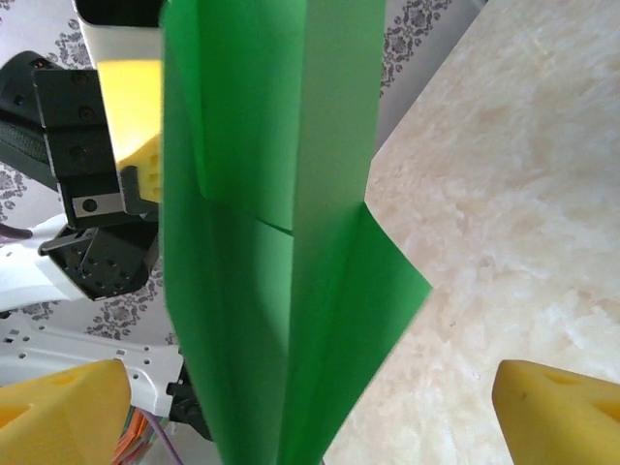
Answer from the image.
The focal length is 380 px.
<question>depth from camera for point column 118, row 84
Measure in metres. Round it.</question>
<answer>0.11 metres</answer>
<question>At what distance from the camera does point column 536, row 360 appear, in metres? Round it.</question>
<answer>0.28 metres</answer>
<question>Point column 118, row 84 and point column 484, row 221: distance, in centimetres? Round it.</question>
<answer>37 centimetres</answer>
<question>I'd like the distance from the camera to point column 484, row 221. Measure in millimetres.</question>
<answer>397 millimetres</answer>
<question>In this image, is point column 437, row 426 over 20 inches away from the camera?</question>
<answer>no</answer>
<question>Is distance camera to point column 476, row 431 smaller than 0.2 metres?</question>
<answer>no</answer>
